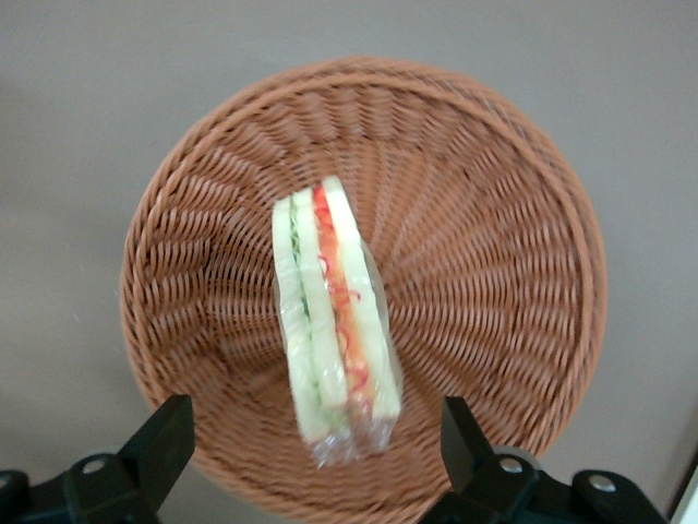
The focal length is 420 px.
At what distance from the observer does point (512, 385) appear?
29.0 cm

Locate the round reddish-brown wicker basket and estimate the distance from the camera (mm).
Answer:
[490,251], 290 mm

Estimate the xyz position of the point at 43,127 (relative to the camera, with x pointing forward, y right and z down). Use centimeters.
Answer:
(28.6, -21.0, -9.5)

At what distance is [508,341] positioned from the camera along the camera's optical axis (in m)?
0.30

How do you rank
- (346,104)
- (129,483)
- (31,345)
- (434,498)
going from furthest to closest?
(31,345) > (434,498) > (346,104) > (129,483)

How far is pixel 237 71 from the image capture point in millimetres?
281

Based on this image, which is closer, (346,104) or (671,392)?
(346,104)

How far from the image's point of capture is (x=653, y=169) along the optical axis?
29.6cm

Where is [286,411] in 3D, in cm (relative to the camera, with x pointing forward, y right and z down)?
(31.0, -4.8, 10.5)

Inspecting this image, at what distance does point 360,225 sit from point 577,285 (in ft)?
0.46

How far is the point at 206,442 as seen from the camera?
0.28 meters

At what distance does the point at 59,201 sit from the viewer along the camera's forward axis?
294mm

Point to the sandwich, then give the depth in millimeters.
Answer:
[334,329], 204 millimeters

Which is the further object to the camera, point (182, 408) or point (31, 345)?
point (31, 345)

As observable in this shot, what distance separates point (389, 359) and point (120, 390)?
23.3cm

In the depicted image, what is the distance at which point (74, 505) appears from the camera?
0.297 ft

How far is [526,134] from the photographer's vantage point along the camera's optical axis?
235mm

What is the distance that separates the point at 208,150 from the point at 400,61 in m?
0.12

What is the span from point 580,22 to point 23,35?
36.6 centimetres
